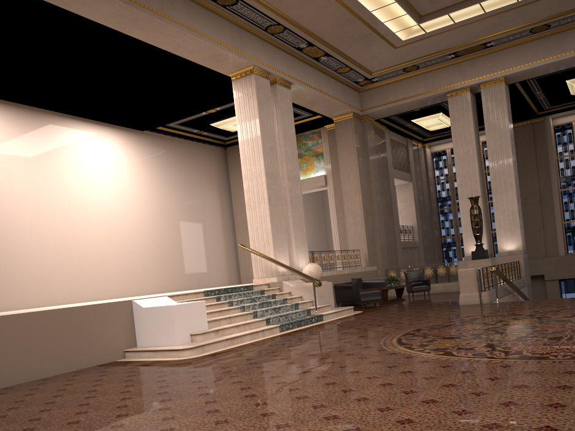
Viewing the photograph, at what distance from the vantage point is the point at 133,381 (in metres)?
6.42

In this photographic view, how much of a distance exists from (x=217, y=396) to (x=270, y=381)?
692 millimetres

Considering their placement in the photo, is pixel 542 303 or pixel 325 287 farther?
pixel 325 287

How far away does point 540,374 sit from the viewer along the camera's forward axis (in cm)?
453

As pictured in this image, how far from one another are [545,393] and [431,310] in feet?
26.0

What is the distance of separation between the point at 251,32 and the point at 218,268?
9294 mm

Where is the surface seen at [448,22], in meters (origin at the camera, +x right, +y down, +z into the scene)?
(4.26, -5.08, 15.11)

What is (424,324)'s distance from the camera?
30.2 feet

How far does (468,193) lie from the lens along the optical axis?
17384 mm

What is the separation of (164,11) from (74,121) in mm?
6156

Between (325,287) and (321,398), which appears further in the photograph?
(325,287)

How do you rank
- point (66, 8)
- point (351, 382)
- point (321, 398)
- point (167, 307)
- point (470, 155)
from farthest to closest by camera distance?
point (470, 155) > point (66, 8) > point (167, 307) > point (351, 382) > point (321, 398)

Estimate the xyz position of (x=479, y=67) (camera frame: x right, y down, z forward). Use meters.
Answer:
(5.86, -4.47, 17.27)

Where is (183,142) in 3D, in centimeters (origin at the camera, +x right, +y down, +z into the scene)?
(-374, -260, 1989)

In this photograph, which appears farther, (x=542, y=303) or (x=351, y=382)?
(x=542, y=303)

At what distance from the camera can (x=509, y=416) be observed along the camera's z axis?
11.2ft

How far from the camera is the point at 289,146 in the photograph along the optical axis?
49.0 ft

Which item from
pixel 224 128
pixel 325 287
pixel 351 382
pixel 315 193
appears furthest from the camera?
pixel 315 193

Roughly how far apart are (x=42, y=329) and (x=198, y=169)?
1311 cm

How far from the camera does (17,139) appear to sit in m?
14.4

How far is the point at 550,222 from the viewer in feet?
72.8

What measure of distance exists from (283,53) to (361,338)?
31.0 ft

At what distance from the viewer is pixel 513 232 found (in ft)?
54.5
